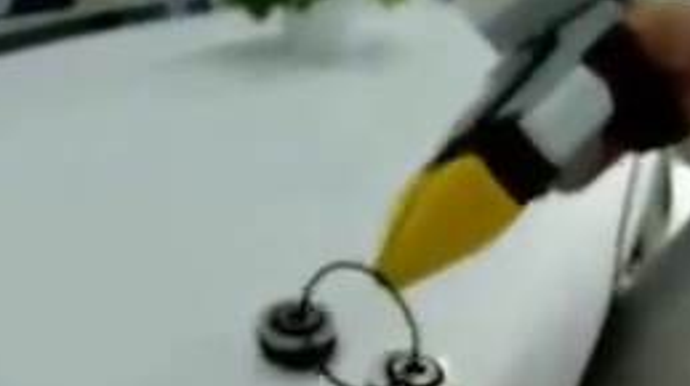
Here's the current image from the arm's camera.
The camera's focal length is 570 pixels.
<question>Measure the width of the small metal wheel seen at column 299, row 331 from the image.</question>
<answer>4.2 centimeters.</answer>
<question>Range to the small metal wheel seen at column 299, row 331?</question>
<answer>29.1 centimeters.</answer>
